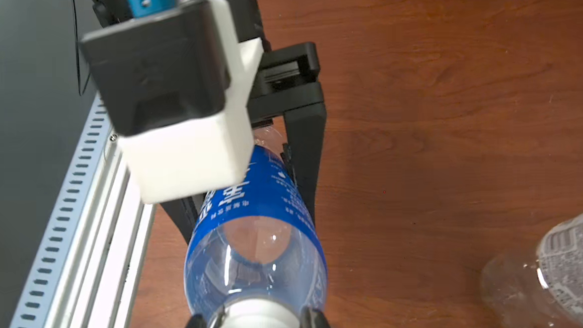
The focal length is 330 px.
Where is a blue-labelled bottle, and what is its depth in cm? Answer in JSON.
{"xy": [256, 269], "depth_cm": 10.5}
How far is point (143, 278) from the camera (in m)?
0.357
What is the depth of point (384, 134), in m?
0.383
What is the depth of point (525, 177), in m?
0.338
